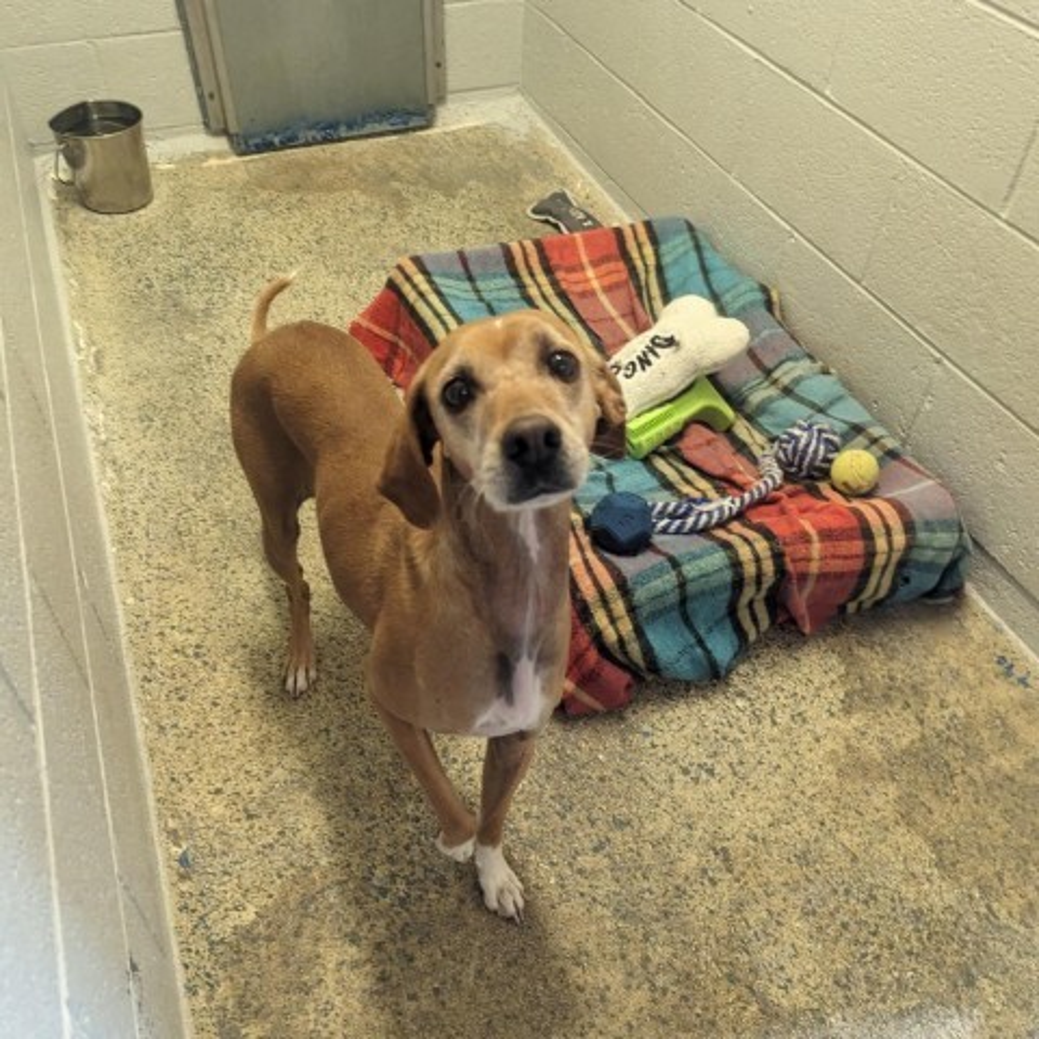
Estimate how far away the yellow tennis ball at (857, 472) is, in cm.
221.5
